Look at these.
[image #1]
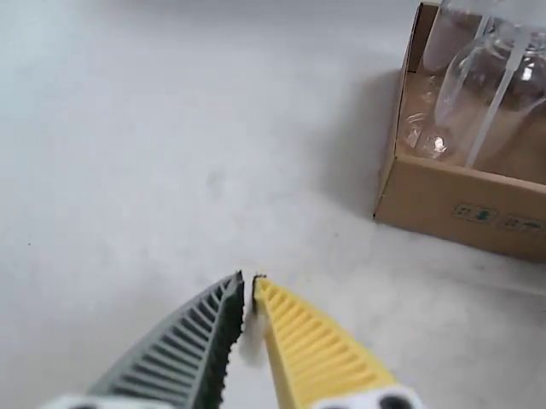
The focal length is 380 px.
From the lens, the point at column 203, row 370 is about 3 inches away.
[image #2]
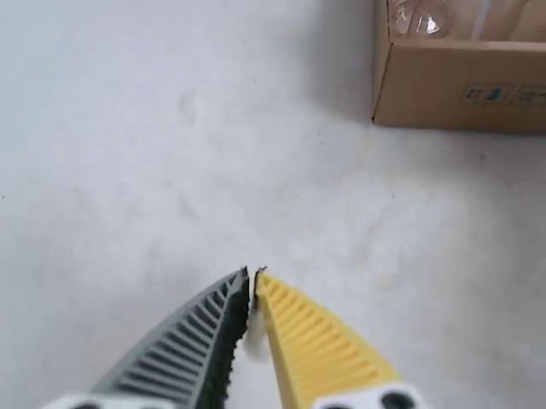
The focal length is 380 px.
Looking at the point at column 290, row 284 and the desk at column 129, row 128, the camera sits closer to the point at column 290, row 284.
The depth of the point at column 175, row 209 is 8 inches.
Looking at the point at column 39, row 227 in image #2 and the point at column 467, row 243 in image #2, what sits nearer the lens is the point at column 467, row 243 in image #2.
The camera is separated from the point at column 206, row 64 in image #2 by 9 inches.
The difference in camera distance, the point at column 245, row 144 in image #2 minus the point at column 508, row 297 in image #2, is 2 inches.
